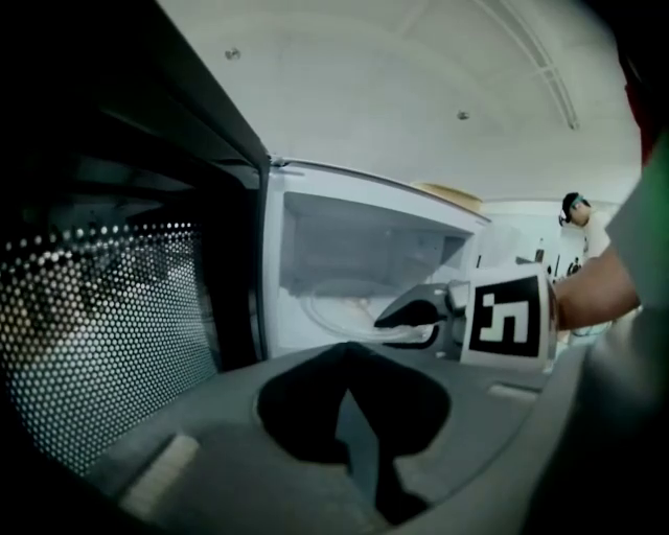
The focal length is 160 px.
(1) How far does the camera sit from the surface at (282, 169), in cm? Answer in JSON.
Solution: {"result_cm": 13.4}
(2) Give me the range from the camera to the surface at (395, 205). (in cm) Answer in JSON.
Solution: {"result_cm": 17.4}
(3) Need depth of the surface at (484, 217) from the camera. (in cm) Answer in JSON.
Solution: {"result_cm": 21.4}
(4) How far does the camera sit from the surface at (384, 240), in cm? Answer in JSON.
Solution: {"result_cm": 46.0}
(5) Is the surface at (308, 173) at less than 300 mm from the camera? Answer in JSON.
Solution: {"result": true}
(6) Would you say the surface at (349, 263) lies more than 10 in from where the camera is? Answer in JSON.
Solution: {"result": true}
